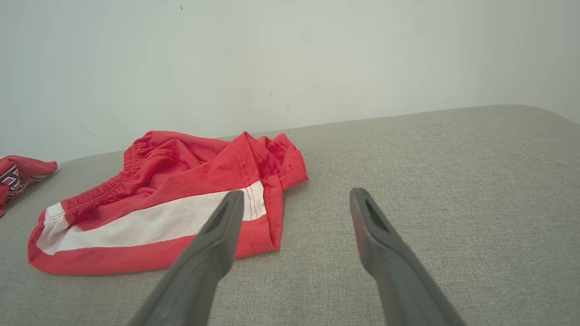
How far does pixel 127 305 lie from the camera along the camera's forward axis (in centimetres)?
22.8

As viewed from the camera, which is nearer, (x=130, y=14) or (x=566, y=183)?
(x=566, y=183)

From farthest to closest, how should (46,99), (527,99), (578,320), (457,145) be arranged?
(46,99) → (527,99) → (457,145) → (578,320)

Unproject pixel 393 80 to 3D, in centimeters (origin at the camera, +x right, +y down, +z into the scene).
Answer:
(24.3, -19.2, 62.1)

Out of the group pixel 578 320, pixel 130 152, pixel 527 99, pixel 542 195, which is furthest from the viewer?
pixel 527 99

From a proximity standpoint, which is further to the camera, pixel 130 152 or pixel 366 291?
pixel 130 152

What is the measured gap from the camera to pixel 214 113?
2.367 feet

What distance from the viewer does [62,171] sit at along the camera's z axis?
0.55 m

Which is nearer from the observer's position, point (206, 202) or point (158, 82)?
point (206, 202)

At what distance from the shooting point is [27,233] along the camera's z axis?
0.35 metres

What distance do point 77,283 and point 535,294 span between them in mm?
401

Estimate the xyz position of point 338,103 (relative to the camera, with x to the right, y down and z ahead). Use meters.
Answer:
(0.122, -0.147, 0.662)

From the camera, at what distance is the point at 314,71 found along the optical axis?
638 millimetres

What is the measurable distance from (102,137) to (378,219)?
3.036ft

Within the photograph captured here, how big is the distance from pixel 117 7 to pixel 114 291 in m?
0.66

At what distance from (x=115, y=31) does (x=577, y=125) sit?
940 millimetres

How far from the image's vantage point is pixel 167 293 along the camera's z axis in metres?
0.06

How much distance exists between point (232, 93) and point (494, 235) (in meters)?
0.63

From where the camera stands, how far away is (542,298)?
0.16 meters

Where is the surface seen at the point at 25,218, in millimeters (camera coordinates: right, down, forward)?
(-396, 82, 394)

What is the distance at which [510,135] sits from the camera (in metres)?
0.34

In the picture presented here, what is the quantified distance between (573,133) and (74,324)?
0.63 metres

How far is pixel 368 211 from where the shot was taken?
0.09 metres
